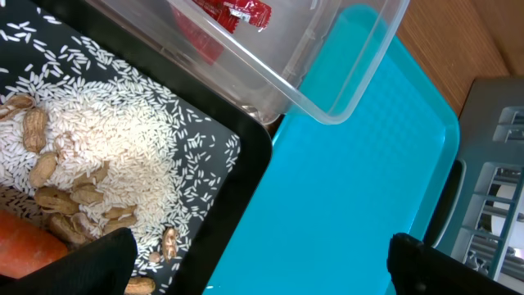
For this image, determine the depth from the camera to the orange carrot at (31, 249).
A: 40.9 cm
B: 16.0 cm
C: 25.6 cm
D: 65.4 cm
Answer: B: 16.0 cm
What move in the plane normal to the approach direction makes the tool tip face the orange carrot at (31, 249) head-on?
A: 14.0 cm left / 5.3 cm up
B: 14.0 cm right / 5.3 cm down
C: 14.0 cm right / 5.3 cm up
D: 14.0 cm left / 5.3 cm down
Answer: D: 14.0 cm left / 5.3 cm down
